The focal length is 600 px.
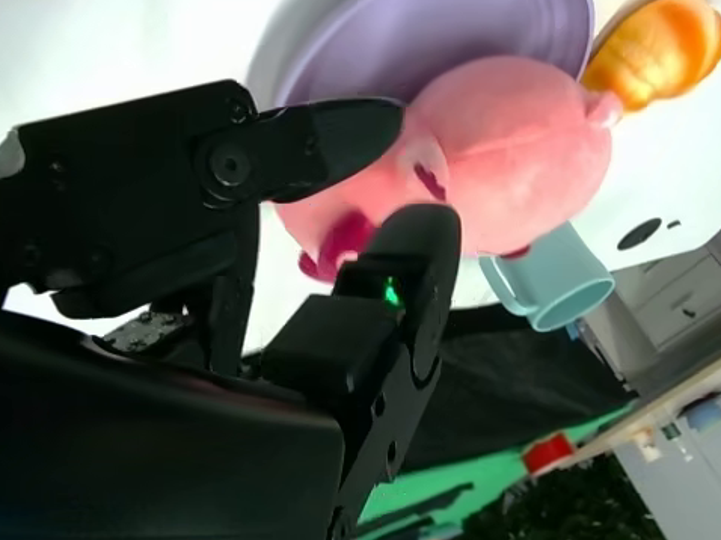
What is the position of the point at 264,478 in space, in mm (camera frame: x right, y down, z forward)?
(-12, 26, 74)

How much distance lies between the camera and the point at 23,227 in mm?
72

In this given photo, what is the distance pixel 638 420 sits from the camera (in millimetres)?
2102

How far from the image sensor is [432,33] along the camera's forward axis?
31.4 centimetres

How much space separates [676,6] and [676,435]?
2.313 m

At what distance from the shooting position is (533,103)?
27.9cm

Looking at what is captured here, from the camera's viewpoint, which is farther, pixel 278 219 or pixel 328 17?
pixel 278 219

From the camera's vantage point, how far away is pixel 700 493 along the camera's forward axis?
2.223m

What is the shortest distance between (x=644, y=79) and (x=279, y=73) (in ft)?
0.728

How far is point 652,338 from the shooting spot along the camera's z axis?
80.79 inches

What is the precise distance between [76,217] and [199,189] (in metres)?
0.019

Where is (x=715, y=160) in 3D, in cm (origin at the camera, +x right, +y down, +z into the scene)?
(36.3, -11.2, 60.5)

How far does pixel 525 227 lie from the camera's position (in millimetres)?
303

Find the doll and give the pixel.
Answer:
(509, 163)

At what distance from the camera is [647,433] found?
231.2 cm

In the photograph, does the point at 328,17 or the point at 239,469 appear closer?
the point at 239,469

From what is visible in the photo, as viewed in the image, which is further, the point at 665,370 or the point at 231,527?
the point at 665,370

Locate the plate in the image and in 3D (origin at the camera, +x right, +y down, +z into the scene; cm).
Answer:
(478, 21), at (6.3, -13.2, 31.8)

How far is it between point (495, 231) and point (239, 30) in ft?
0.513
